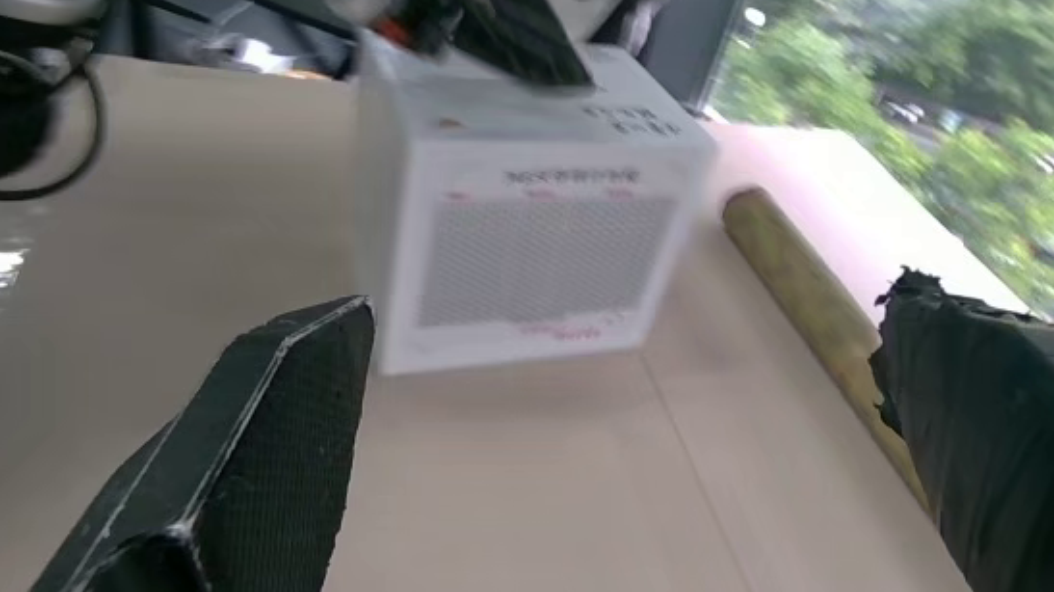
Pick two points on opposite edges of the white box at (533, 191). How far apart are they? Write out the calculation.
Physical size ≈ 14.1 cm
Endpoints: (529, 358), (537, 90)
Size in the image = √((537 − 529)² + (358 − 90)²) = 268 px
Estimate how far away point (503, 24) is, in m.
0.35
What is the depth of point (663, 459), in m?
0.41
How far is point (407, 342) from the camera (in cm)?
38.0
